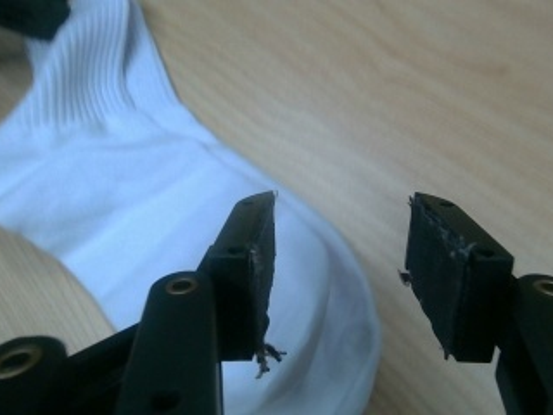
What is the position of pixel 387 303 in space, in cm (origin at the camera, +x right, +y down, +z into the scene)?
(4.7, 4.0, 15.4)

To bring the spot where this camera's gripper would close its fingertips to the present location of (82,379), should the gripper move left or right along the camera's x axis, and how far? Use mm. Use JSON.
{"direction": "left", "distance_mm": 48}

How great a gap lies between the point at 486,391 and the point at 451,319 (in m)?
0.091

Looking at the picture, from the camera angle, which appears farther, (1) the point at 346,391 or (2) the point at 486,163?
(2) the point at 486,163

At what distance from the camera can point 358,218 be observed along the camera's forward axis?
0.562 ft

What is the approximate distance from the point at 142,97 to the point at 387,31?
0.146 metres

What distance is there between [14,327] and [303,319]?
125 millimetres

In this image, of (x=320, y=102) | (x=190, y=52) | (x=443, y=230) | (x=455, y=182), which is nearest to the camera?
(x=443, y=230)

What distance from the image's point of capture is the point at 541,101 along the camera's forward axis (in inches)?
7.32

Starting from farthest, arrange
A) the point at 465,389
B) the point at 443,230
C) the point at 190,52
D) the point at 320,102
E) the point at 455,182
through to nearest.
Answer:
the point at 190,52, the point at 320,102, the point at 455,182, the point at 465,389, the point at 443,230

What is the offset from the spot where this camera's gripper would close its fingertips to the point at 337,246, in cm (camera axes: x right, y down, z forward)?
(1.0, 1.1, 5.4)

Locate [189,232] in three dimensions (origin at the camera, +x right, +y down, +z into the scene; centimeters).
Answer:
(-3.9, 1.1, 17.4)

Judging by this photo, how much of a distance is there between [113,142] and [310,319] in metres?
0.134

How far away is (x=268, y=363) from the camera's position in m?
0.148

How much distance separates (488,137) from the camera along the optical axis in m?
0.181

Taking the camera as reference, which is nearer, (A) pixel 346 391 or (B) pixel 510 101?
(A) pixel 346 391

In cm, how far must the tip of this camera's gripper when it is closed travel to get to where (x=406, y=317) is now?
6.6

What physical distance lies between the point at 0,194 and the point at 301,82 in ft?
0.521

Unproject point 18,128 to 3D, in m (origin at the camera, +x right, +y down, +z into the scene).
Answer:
(-0.129, -0.040, 0.198)

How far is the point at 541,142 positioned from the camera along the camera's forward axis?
176 millimetres

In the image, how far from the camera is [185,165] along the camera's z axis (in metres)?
0.187

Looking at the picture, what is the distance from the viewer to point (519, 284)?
66mm

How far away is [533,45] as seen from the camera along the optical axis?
0.661 ft

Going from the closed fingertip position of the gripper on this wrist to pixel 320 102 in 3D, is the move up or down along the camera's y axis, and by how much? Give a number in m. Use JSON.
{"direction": "up", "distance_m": 0.063}

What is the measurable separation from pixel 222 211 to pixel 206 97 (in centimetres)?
7.4

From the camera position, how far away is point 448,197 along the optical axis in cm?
17.0

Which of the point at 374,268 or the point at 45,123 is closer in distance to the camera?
the point at 374,268
